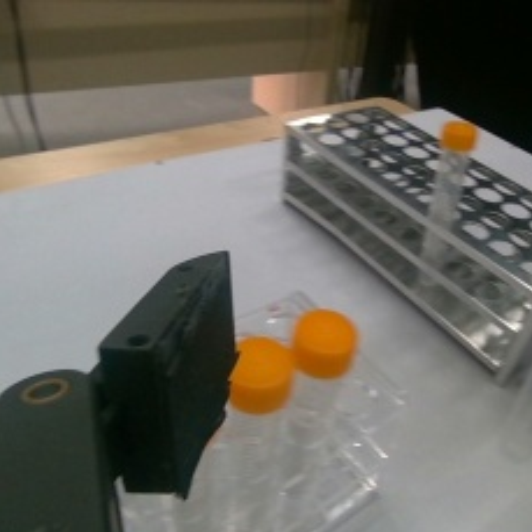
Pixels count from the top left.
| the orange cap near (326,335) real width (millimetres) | 19 |
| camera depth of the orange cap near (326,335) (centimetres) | 16 |
